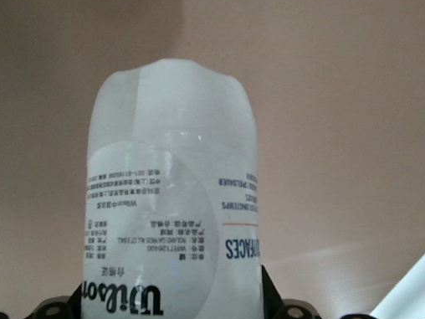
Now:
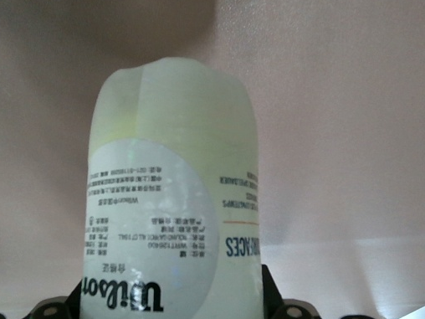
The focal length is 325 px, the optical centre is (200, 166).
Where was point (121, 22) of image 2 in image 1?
[46, 107]
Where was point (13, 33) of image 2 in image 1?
out of view
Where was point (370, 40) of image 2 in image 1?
hidden
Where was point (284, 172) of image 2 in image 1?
hidden
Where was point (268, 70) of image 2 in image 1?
hidden
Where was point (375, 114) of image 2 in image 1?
[259, 152]
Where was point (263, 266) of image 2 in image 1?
on the gripper
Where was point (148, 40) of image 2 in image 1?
[69, 118]
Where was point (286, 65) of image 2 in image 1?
hidden
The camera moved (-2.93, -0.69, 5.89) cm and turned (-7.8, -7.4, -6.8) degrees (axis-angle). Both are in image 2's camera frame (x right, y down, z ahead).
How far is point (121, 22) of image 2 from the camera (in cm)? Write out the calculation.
In image 1: (46, 107)
Lens distortion: small
Without the rotation = (46, 107) rotated by (7.8, 7.4, 6.8) degrees = (100, 49)
Shift in y = 49 - 22 = 27 px
Pixels from centre = 49 - 166 = -117 px
Depth = (focal length * move down - pixels from centre * move ahead) / shift = (325 * (-0.69) - (-117) * 5.89) / 27 = (-224.25 - (-689.13)) / 27 = 464.88 / 27 = 17.2 cm
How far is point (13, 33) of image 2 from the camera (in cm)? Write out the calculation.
In image 1: out of view, so can't triangulate
Depth by eye ≈ 17.3 cm
